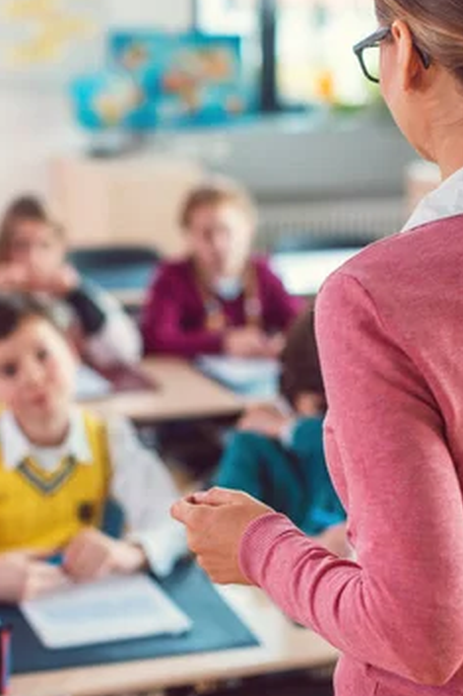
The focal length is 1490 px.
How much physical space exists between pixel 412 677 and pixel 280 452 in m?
1.38

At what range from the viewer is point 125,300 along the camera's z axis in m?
4.45

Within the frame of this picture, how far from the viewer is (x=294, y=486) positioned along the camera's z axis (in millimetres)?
2418

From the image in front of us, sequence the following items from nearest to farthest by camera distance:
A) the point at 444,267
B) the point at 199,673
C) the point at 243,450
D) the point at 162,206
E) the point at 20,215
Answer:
the point at 444,267 → the point at 199,673 → the point at 243,450 → the point at 20,215 → the point at 162,206

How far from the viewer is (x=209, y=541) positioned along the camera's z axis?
1.19m

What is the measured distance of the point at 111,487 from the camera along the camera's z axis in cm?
254

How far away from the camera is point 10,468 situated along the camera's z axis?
2.46 meters

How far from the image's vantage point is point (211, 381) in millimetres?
3799

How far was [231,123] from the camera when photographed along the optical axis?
6.37 m

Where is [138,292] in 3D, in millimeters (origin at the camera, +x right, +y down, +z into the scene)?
(-281, -167, 4525)

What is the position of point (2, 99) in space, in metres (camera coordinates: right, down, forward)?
(-0.94, -1.02, 6.16)

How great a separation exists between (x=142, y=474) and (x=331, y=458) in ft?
4.67

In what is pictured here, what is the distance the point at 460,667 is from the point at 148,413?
2.38m

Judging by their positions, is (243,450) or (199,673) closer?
(199,673)

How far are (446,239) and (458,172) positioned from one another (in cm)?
6

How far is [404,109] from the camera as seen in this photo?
3.61 ft

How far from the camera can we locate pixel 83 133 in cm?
632

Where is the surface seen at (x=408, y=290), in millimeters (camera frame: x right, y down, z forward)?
(122, -39, 1019)

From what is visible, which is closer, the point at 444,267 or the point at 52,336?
the point at 444,267

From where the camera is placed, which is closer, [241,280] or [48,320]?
[48,320]

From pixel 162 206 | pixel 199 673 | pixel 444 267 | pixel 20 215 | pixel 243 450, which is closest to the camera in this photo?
pixel 444 267

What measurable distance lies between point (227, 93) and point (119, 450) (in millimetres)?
3960

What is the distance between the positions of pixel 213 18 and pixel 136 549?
4501 millimetres
